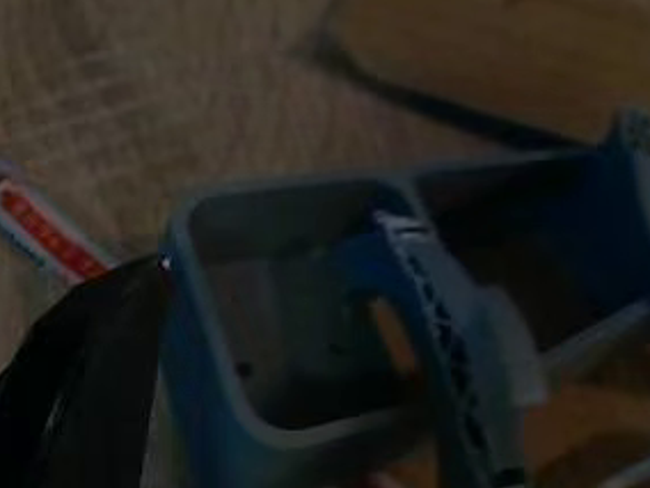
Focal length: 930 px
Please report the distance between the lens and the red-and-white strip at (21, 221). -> 199 mm
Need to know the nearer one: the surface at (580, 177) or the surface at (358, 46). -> The surface at (580, 177)
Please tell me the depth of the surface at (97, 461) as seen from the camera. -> 88 mm
